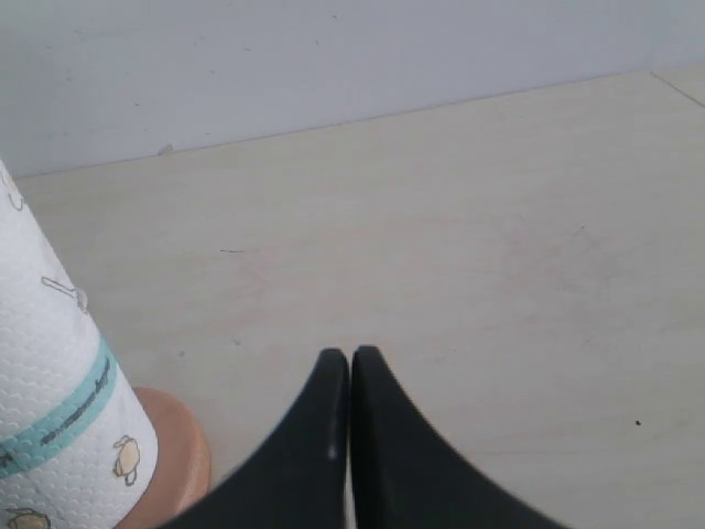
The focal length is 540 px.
For point <577, 490> and the roll near <54, 386>, which is farther from the camera?
point <577, 490>

Can you tell how far point <80, 143> is from the camera? Use inches.
26.7 in

How far away does point <380, 422> sit from the point where this was shot? Use inches.
3.4 in

Compute the depth of point <26, 87> in camera coordinates. Use inches.
24.9 in

Tell me how far into the scene point <534, 20> sits, measured from the camera. Use inches.
23.9 in

How far does point <620, 428> lie from the point of view of this shot? Use inches.
11.2 in

For this image, determine the depth of point <54, 40>. Use inches.
23.7 in

